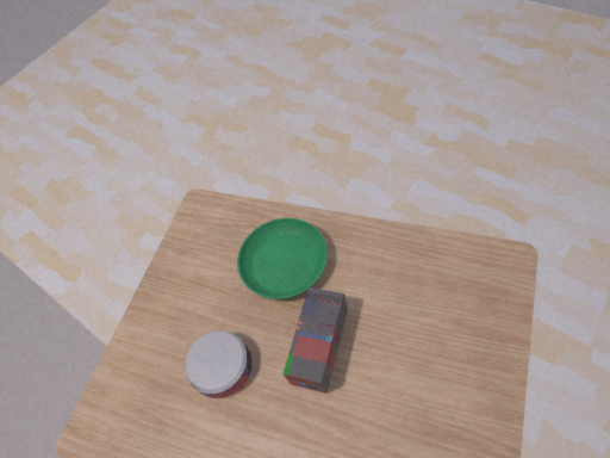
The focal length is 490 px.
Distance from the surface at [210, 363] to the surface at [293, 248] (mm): 208
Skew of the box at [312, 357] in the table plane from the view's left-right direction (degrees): 74
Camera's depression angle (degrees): 56
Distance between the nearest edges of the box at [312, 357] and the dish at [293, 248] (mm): 11
